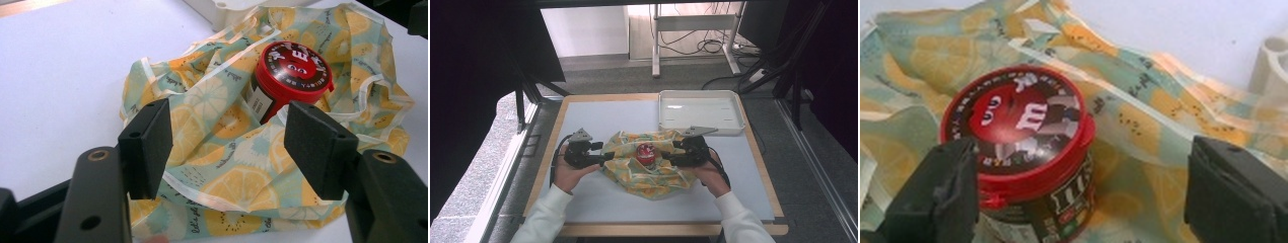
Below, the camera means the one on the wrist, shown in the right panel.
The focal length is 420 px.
From this vantage point, how far off is the spot at (x=1080, y=209)?
(A) 128 mm (B) 205 mm
(B)
From this vantage point, how far off is the tub @ (x=1021, y=124)?
(A) 375 mm (B) 176 mm
(B)
From this vantage point, how far off is the spot at (x=1230, y=70)?
(A) 289 mm (B) 184 mm
(A)
From this vantage point, how far off is the spot at (x=928, y=87)?
(A) 1252 mm (B) 128 mm (C) 274 mm (D) 586 mm
(C)
From this vantage point, how far off is the spot at (x=964, y=20)?
(A) 550 mm (B) 1028 mm (C) 157 mm (D) 294 mm
(D)
